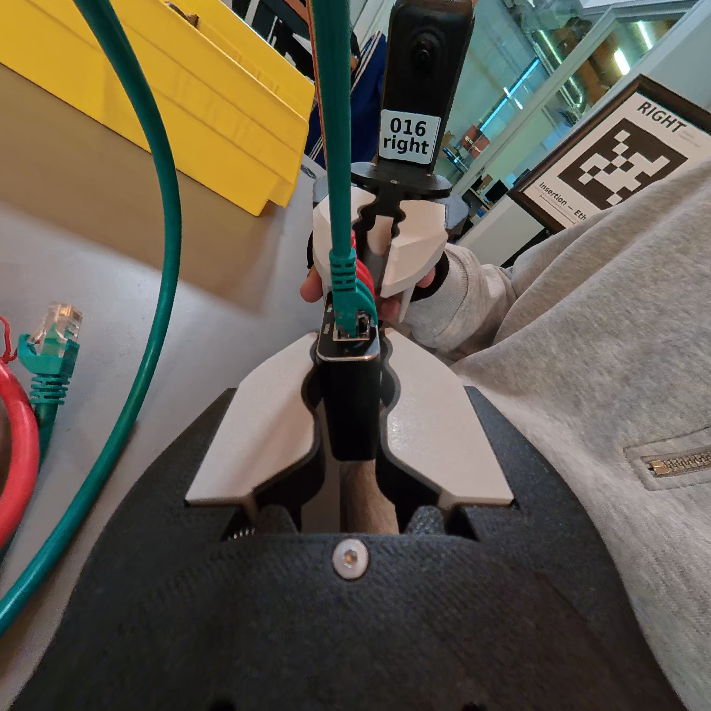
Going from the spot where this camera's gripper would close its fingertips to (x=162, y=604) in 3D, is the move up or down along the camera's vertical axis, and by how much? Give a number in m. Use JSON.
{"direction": "down", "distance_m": 0.047}

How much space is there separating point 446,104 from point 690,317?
0.674 ft

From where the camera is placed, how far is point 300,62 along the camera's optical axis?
198.0cm

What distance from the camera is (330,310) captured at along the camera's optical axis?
121 mm

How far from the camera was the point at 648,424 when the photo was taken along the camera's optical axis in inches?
7.02

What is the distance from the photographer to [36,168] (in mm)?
185

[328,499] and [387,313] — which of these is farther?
[387,313]

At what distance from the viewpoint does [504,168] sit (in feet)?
12.93

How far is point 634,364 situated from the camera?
0.657 ft

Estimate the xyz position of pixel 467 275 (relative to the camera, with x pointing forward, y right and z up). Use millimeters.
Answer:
(283, 106, 76)

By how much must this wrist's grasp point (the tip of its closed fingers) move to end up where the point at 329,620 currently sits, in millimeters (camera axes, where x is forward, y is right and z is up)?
(-101, -2, -48)

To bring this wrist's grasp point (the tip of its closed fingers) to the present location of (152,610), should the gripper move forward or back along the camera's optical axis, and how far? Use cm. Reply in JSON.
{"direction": "back", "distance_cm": 10.0}

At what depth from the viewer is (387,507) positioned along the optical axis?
0.20 m

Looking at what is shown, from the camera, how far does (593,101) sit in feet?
11.28

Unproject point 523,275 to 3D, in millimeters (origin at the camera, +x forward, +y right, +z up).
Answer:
(319, 180, 85)

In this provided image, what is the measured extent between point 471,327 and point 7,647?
1.074 feet

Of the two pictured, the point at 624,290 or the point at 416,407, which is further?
the point at 624,290

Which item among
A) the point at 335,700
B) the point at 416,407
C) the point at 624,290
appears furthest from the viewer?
the point at 624,290

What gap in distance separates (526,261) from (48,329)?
1.244ft

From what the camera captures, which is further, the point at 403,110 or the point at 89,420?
the point at 403,110

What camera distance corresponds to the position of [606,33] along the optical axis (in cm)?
267.6

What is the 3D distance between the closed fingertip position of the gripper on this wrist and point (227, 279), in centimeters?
13.9

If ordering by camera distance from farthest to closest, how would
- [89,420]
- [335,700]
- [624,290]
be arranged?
[624,290], [89,420], [335,700]

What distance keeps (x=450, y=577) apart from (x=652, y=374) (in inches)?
8.94

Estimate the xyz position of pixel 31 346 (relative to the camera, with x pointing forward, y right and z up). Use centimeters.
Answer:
(11.5, -12.5, 0.4)

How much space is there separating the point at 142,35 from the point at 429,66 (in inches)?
7.85

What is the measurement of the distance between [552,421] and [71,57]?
430mm
